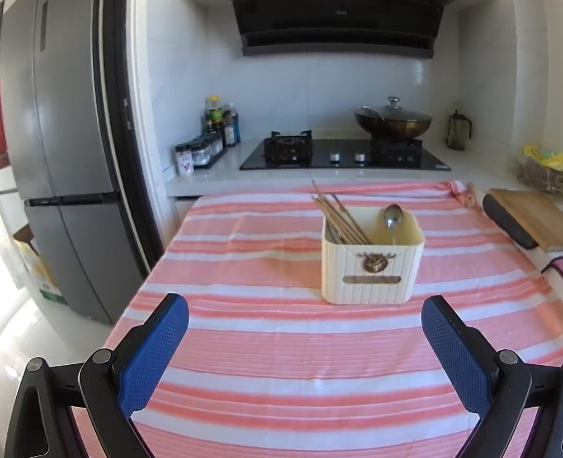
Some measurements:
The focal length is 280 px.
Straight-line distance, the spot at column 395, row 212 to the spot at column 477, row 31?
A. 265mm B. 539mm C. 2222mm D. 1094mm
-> D
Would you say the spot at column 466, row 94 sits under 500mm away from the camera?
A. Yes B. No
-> B
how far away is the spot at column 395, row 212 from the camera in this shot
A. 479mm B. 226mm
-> A
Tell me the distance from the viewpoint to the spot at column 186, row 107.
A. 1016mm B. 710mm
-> A
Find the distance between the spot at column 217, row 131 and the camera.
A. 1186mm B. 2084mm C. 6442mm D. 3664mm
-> A
